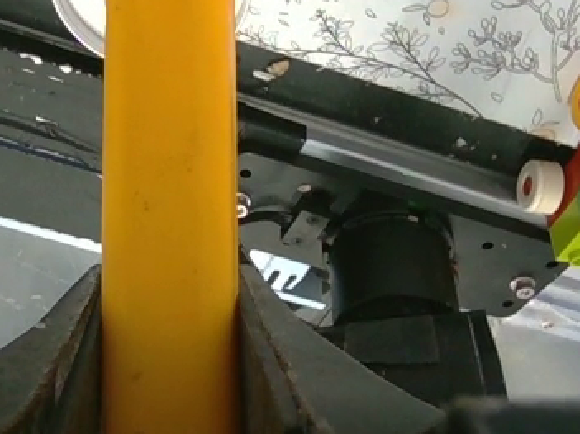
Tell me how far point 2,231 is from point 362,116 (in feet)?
0.73

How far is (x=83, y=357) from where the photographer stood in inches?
3.88

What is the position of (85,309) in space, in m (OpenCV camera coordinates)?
(-0.032, 0.015, 0.110)

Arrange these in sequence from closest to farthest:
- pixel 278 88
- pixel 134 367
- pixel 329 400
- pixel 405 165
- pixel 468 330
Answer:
pixel 329 400
pixel 134 367
pixel 468 330
pixel 278 88
pixel 405 165

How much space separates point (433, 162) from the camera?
0.40 metres

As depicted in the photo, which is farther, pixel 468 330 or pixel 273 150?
pixel 273 150

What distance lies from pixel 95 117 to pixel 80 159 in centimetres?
3.1

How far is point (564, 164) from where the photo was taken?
39.6 cm

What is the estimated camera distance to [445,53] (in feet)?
1.09

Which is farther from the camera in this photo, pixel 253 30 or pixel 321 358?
pixel 253 30

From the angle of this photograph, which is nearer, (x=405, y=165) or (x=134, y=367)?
(x=134, y=367)

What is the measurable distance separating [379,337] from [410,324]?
14 mm

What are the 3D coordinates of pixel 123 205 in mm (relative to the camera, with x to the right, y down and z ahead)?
(-27, -2, 113)

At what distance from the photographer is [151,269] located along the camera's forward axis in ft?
0.37

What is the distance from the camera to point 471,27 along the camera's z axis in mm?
324

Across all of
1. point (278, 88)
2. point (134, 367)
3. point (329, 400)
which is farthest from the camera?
point (278, 88)

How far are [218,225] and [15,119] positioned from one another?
0.908ft

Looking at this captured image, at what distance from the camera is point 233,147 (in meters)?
0.12

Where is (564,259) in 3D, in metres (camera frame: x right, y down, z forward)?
(0.135, 0.021, 0.384)

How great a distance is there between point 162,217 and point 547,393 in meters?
0.48

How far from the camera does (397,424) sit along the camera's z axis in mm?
73

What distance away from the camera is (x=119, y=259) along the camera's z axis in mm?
112

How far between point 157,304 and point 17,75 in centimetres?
26.3
